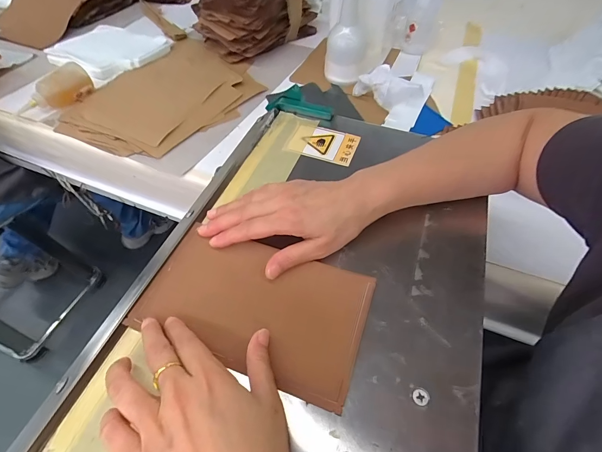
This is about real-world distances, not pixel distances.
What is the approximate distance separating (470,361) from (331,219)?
161mm

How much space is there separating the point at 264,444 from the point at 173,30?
1017 millimetres

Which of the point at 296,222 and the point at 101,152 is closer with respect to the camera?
the point at 296,222

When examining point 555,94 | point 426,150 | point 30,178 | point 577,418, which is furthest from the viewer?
point 30,178

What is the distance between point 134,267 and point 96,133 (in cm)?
88.5

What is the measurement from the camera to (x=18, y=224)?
0.997 meters

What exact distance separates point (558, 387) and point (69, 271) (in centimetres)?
152.5

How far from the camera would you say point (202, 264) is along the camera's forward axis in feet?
1.029

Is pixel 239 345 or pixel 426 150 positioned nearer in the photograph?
pixel 239 345

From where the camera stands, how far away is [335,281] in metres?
0.296

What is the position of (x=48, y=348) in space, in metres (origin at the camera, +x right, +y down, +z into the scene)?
(-0.888, 0.431, 1.137)

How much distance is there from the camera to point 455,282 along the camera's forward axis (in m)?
0.307

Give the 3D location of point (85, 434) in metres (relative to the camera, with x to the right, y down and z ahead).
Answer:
(-0.153, 0.148, 0.230)

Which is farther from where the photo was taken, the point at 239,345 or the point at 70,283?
the point at 70,283

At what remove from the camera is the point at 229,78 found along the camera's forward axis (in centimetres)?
71.9

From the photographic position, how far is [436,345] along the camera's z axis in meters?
0.274

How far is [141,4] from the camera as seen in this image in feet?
3.293

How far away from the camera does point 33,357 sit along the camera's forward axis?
3.597 ft

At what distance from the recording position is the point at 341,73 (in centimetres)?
74.1

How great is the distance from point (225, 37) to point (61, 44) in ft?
1.486

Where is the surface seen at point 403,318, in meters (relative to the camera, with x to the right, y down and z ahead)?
(0.089, 0.081, 0.287)

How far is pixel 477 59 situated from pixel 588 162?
0.638 metres

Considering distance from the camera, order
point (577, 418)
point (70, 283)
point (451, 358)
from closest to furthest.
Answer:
1. point (577, 418)
2. point (451, 358)
3. point (70, 283)
